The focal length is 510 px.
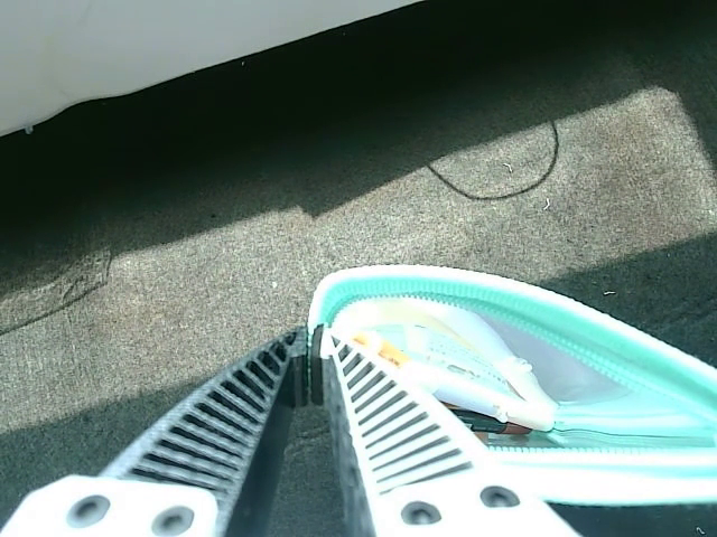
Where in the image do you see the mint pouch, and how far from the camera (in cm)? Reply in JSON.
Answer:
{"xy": [483, 289], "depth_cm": 15.7}

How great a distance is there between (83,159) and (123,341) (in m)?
0.092

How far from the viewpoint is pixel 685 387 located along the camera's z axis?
0.140 metres

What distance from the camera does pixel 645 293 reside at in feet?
0.806

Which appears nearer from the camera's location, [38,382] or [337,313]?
[337,313]

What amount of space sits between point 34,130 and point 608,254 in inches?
11.24

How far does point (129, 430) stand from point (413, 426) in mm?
196

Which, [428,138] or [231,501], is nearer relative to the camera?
[231,501]

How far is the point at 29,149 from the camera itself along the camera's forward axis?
0.251 meters

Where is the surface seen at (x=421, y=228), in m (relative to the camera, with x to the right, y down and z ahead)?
(0.036, -0.015, 0.248)

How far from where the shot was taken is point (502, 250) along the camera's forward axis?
24.7 cm

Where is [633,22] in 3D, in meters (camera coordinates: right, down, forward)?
(0.136, -0.113, 0.243)

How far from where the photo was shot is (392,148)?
0.248 meters

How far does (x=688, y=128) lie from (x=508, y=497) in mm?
237

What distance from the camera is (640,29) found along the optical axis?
243 mm

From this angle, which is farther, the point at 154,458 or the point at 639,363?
the point at 639,363

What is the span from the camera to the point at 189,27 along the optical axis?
0.727ft

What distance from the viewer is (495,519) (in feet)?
0.235
